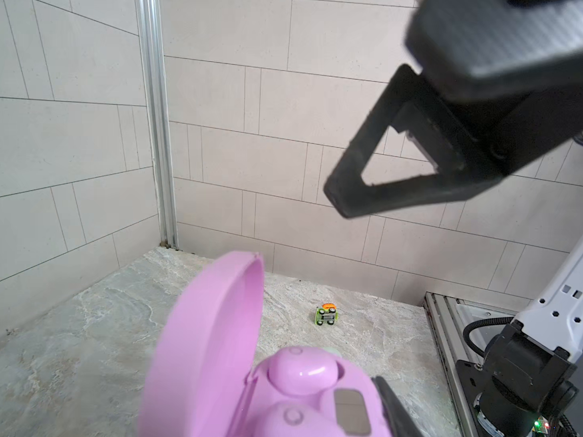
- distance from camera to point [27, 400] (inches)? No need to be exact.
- 15 in.
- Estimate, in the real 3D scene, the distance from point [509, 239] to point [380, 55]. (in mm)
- 471 mm.
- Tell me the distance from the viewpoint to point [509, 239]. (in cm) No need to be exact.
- 57 cm.
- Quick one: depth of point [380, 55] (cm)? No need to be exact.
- 54 cm.
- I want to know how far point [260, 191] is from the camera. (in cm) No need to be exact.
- 71 cm.
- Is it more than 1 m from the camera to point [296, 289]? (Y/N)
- N.
